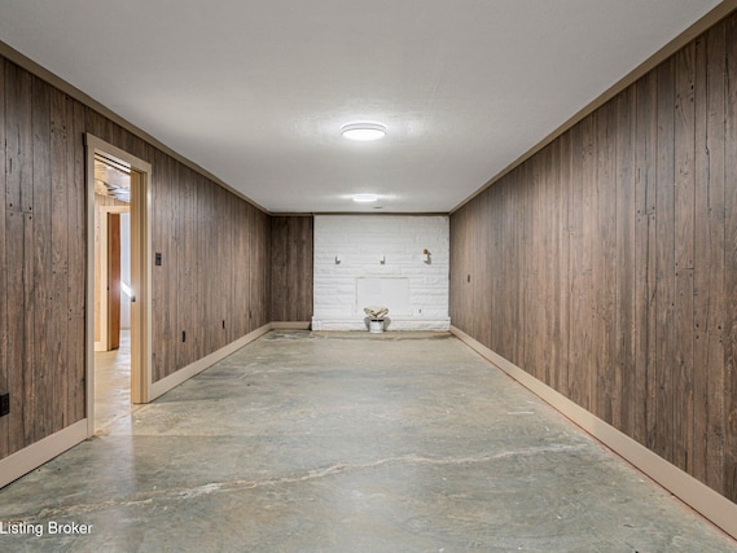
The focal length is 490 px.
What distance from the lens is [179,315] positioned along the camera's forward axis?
192 inches

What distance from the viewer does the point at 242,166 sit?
5312mm

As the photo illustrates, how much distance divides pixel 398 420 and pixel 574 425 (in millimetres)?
1281

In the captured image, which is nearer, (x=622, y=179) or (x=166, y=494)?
(x=166, y=494)

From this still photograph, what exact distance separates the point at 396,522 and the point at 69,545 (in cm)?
135

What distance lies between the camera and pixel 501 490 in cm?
251

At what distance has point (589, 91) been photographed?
3138 millimetres

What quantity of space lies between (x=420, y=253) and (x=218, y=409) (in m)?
6.35

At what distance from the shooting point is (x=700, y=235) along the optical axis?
2304 mm

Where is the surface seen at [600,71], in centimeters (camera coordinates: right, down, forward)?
(132, -117, 283)

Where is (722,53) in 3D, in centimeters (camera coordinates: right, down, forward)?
(153, -96, 215)

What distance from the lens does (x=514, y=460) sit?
9.55ft

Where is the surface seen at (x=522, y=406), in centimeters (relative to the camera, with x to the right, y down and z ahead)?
(129, 108, 412)

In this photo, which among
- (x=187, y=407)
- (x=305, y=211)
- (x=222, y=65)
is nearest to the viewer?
(x=222, y=65)

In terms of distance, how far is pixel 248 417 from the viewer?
3.76 metres

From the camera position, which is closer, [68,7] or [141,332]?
[68,7]

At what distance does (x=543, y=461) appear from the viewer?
289 centimetres

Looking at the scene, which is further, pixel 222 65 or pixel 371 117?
pixel 371 117

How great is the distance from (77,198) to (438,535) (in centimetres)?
296

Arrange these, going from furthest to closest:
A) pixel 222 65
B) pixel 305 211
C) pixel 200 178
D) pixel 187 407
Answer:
pixel 305 211 > pixel 200 178 > pixel 187 407 > pixel 222 65

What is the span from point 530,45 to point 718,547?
7.78 feet

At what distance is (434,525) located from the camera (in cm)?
216

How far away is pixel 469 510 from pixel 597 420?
4.85 ft
